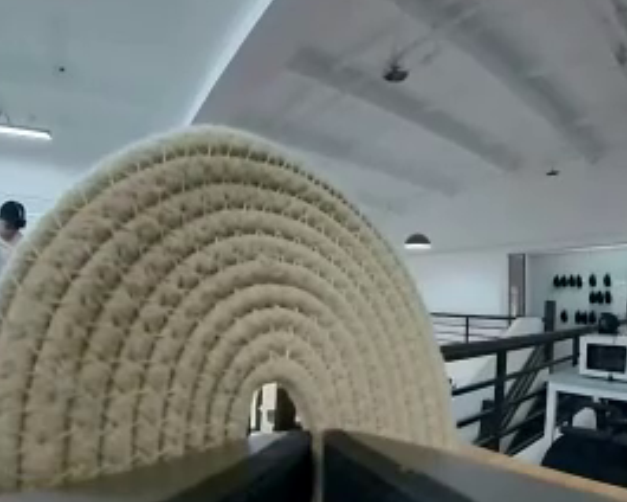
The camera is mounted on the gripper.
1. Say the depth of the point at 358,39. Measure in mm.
It's roughly 3160 millimetres from the lens.
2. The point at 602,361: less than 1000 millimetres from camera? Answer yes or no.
no
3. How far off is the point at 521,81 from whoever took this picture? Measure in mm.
Roughly 3357 millimetres.
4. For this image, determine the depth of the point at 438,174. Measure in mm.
It's roughly 6532 millimetres from the lens.
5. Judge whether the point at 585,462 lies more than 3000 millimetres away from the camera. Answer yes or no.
no
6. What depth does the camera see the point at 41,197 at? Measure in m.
I'd say 4.357 metres.
